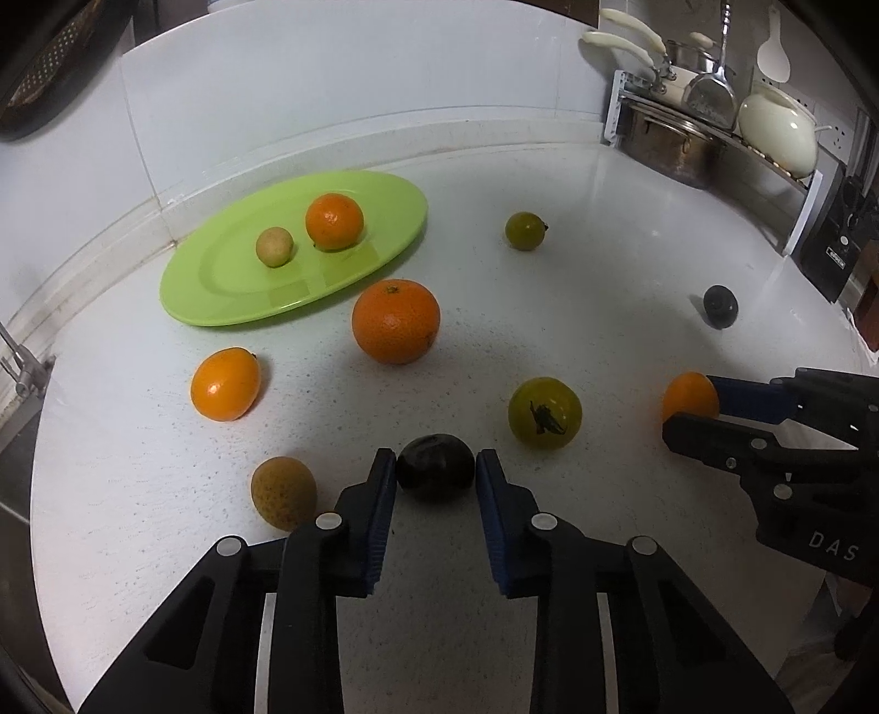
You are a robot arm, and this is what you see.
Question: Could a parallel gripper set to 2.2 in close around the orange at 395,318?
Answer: yep

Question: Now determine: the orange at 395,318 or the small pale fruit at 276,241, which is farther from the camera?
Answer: the small pale fruit

